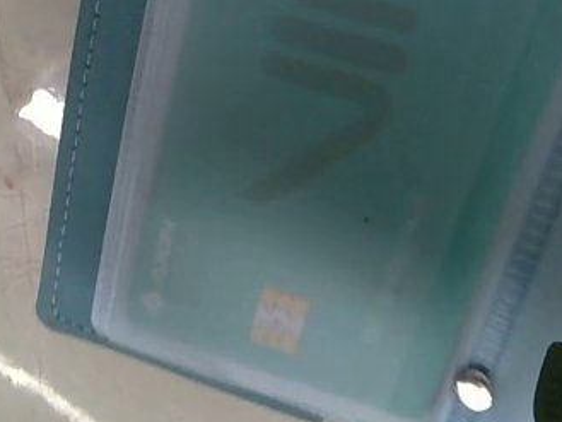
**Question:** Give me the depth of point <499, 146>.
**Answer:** Around 9.8 centimeters.

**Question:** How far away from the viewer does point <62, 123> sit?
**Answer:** Around 11.4 centimeters.

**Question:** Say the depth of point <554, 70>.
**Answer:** Around 9.4 centimeters.

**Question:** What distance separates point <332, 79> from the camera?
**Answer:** Around 9.9 centimeters.

